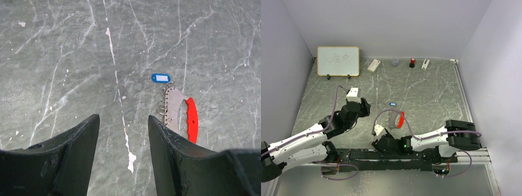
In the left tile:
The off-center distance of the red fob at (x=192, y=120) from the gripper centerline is 14 cm right.
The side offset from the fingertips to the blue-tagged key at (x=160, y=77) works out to 7 cm right.
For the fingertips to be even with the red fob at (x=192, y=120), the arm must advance 12 cm.
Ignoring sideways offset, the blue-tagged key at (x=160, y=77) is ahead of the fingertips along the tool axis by 20 cm.
